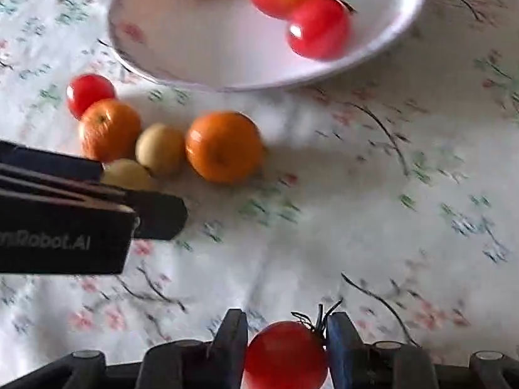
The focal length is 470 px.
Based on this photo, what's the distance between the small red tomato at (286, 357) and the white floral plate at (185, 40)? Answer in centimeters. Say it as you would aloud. twenty centimetres
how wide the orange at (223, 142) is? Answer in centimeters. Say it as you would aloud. three centimetres
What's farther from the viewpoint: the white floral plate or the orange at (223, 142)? the white floral plate
